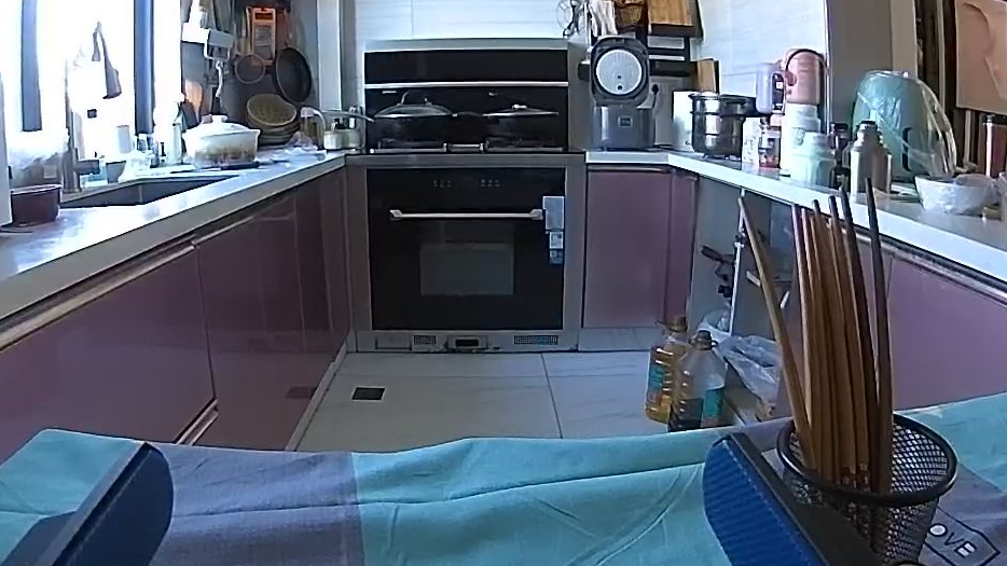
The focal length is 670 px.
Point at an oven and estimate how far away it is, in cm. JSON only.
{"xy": [468, 253], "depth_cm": 244.3}
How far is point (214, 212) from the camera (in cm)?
123.4
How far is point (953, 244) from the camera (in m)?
0.745
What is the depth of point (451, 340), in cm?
252.5
